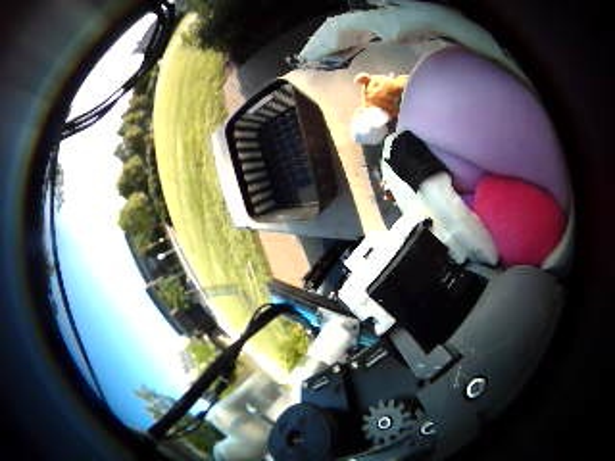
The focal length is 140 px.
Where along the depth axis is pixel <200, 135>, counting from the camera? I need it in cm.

~174.8 centimetres

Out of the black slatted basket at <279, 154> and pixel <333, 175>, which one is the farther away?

the black slatted basket at <279, 154>

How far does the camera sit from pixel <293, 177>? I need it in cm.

~48.7 centimetres

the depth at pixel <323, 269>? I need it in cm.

~50.2 centimetres

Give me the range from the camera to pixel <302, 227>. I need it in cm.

~57.4 centimetres

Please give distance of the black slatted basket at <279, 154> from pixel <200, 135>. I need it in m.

~2.372 metres

